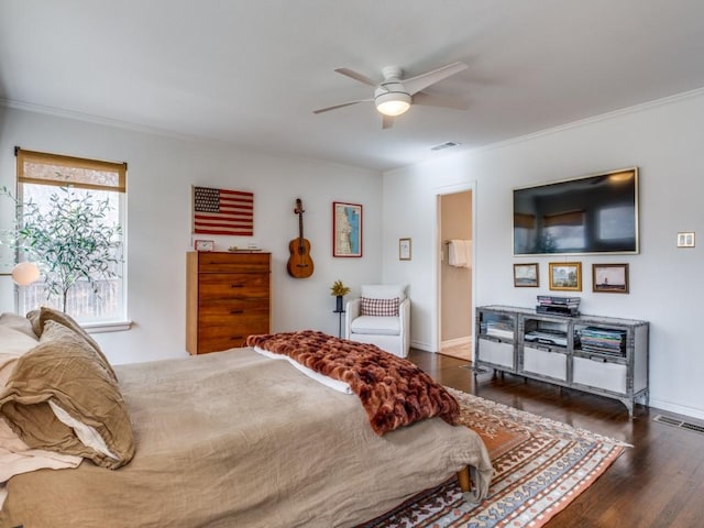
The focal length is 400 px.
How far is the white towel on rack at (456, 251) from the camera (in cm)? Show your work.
Edge pixels: (457, 239), (457, 267)
Actual size ≈ 39.0 cm
Apparent size = 267 - 239 = 28 px
Depth = focal length * actual size / apparent size = 400 * 39.0 / 28 = 557.1 cm
